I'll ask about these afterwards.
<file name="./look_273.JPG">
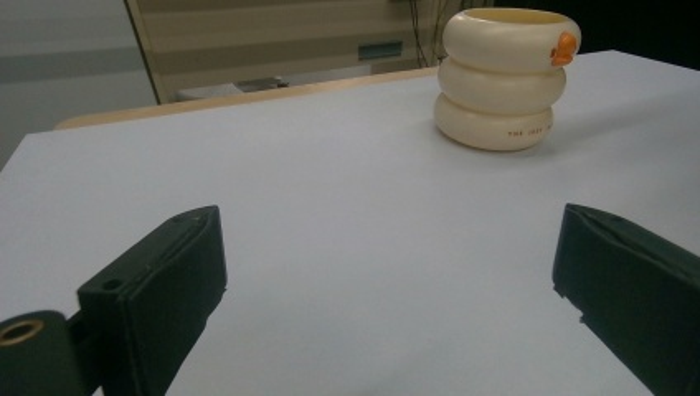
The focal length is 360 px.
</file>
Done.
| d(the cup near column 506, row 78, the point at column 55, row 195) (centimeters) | 33.4 |
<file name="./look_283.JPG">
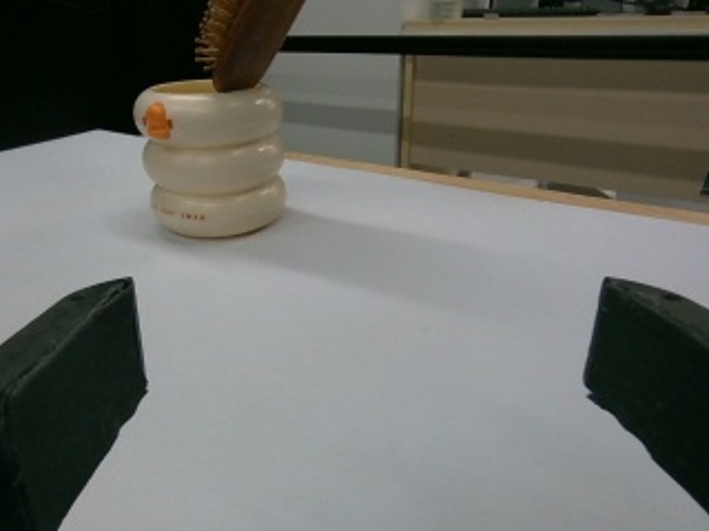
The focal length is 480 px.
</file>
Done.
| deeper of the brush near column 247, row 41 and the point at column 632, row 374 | brush near column 247, row 41 |
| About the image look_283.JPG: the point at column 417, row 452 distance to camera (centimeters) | 18.0 |
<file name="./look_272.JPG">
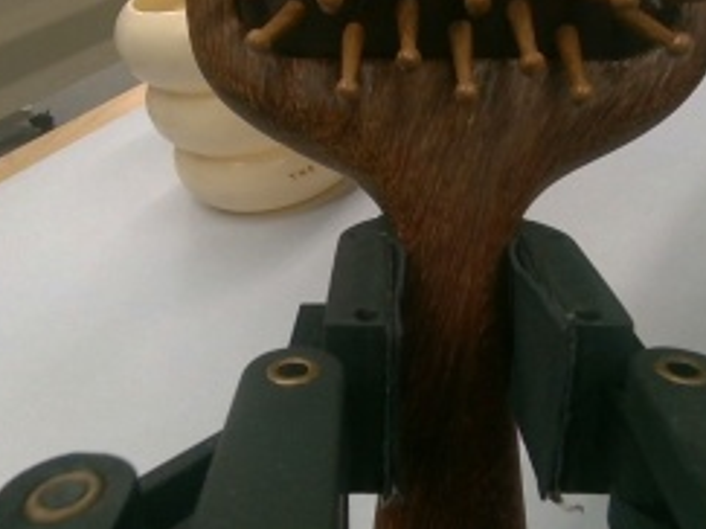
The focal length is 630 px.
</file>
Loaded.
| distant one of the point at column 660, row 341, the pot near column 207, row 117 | pot near column 207, row 117 |
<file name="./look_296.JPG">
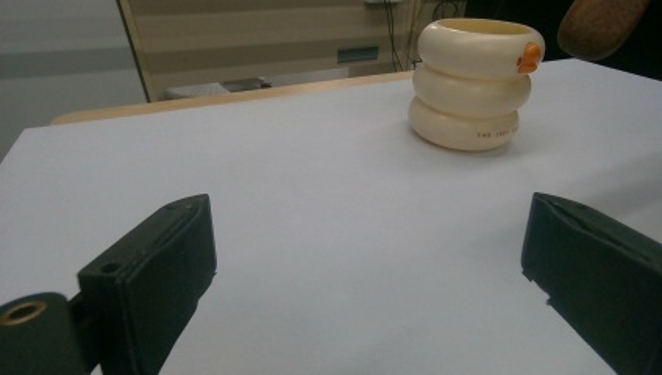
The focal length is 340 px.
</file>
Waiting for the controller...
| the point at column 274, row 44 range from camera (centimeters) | 137.9 |
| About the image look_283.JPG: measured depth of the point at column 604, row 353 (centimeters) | 9.3 |
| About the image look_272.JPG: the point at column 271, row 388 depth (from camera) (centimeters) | 6.8 |
